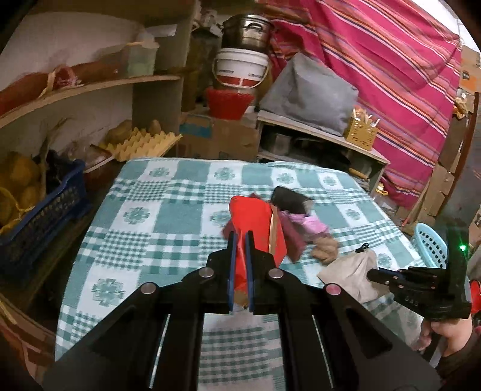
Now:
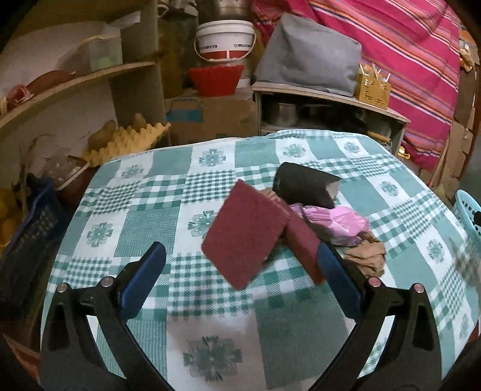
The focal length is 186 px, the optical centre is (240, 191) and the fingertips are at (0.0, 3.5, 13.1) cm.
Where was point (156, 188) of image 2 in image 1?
[183, 189]
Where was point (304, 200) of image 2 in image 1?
[289, 209]
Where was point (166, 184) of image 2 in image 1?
[190, 187]
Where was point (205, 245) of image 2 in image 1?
[225, 230]
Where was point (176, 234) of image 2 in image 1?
[201, 222]
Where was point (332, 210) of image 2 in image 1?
[306, 218]
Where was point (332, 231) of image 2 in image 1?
[304, 229]
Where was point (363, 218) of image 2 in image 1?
[325, 225]
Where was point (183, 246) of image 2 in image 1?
[207, 230]
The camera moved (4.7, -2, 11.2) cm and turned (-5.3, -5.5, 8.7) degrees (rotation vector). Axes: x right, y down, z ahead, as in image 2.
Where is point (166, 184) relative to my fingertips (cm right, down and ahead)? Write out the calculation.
Match in image 1: (190, 187)
Lens distortion: too large to triangulate
Estimated depth ≈ 27.9 cm
Right of the camera ≈ -11.8 cm
Down from the camera ≈ -1.1 cm
Offset = (right, down, depth) − fingertips = (-11.8, -1.1, 27.9) − (0.0, 3.5, 13.1) = (-11.8, -4.6, 14.8) cm
If I closed now, would that point be between the fingertips? no
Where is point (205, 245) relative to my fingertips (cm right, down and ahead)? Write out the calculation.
Match in image 1: (225, 230)
Lens distortion: small
Corrected for the turn = (225, 230) rotated by (5.3, 5.5, -8.7) degrees = (248, 213)
Parallax in x = 248 − 205 = 43 px
Pixels from centre = 248 − 240 = 8 px
Depth = (focal length × move right − pixels from centre × move ahead) / parallax = (186 × 4.7 − 8 × 11.2) / 43 = (874.2 − 89.6) / 43 = 784.6 / 43 = 18.2 cm
Right of the camera ≈ -3.5 cm
Down from the camera ≈ 5.5 cm
Offset = (right, down, depth) − fingertips = (-3.5, 5.5, 18.2) − (0.0, 3.5, 13.1) = (-3.5, 2.0, 5.1) cm
If I closed now, would that point be between the fingertips? no
